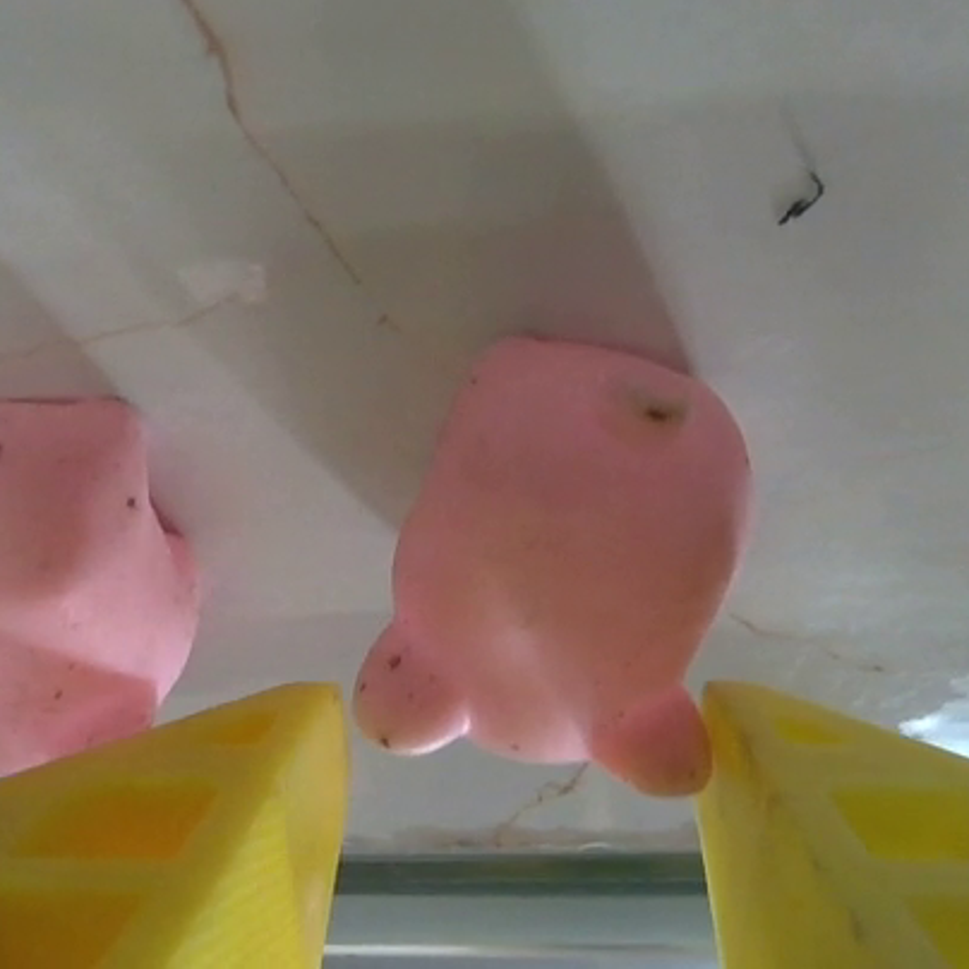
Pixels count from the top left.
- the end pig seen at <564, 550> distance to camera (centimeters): 7.9
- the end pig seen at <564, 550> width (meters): 0.030
